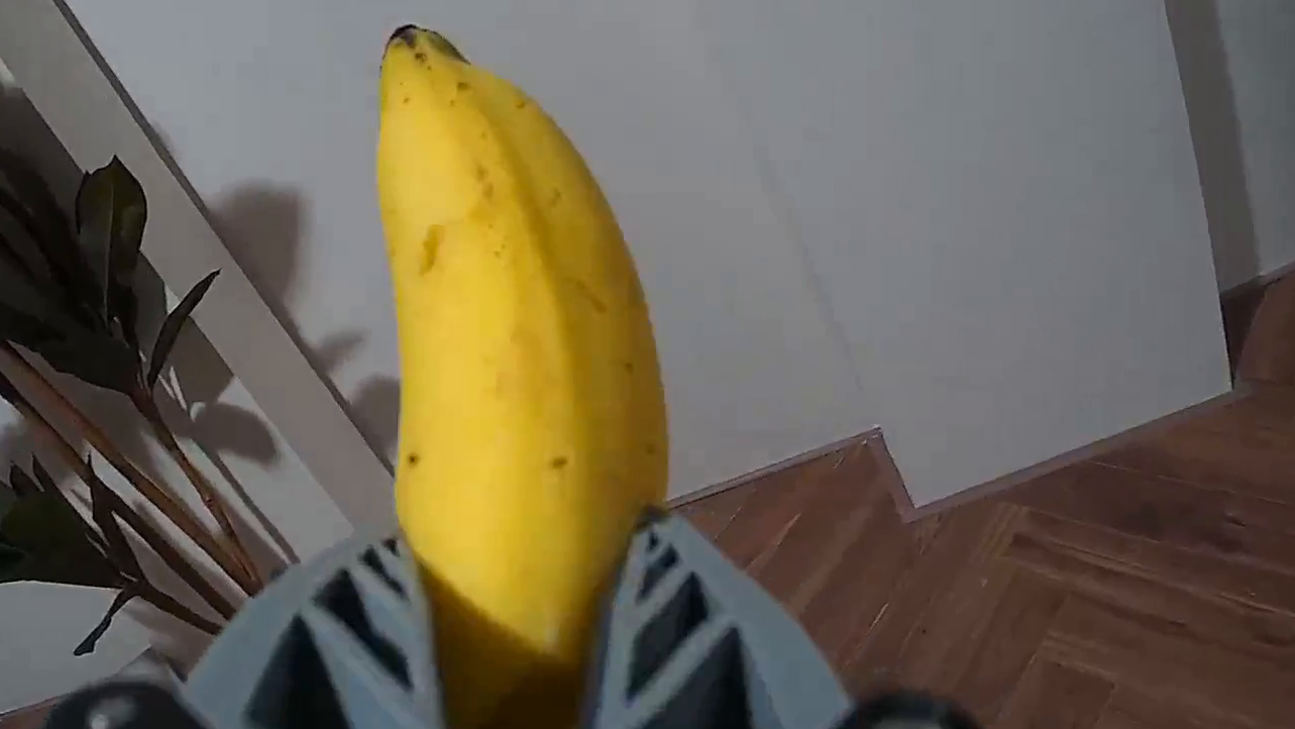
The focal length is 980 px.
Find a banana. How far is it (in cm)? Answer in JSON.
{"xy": [531, 469], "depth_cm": 11.0}
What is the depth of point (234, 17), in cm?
135.0
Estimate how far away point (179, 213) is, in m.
1.433
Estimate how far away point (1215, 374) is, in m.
1.309
